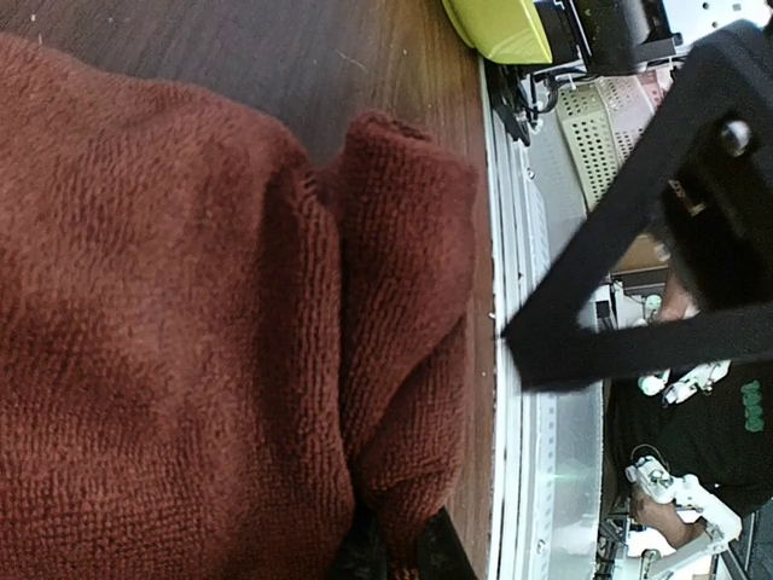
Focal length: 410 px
Up or down in the image to point at the cloth near <234, 323>? Up.
Is the cloth near <234, 323> left or right of the gripper, and by how much? Round it. Left by 0.03 m.
